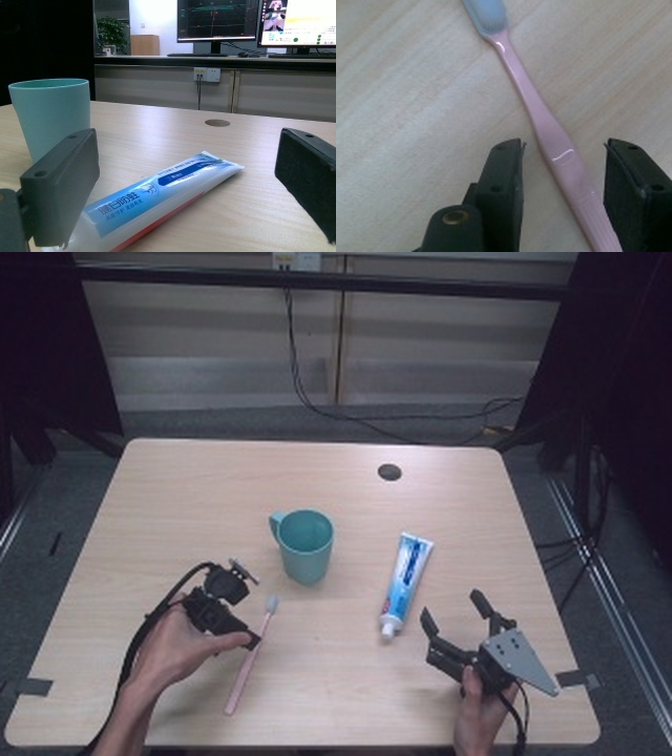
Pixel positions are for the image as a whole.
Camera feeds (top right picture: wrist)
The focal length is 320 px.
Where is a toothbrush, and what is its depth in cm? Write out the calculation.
Pixel: (546, 116)
Endpoints: (542, 153), (569, 140)
Size in the image = √((569 − 542)² + (153 − 140)²) = 30 px
True size ≈ 1.3 cm
Depth = focal length × true size ÷ size in the image = 320 × 1.3 ÷ 30 = 13.9 cm
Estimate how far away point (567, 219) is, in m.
0.134
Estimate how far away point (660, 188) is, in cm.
7.5
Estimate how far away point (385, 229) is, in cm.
12.0
